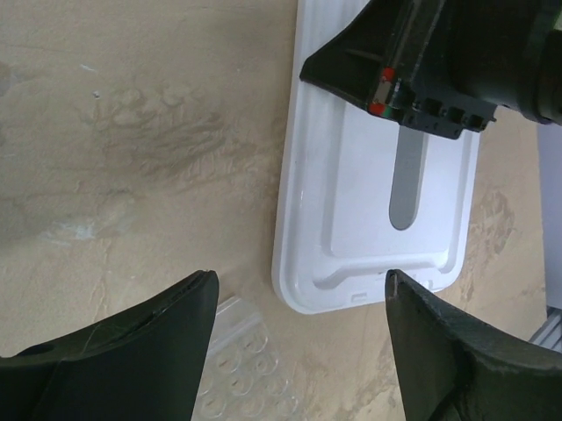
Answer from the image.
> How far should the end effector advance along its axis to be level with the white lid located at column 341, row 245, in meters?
Roughly 0.095m
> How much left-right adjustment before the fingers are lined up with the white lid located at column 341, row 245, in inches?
Right: 0.9in
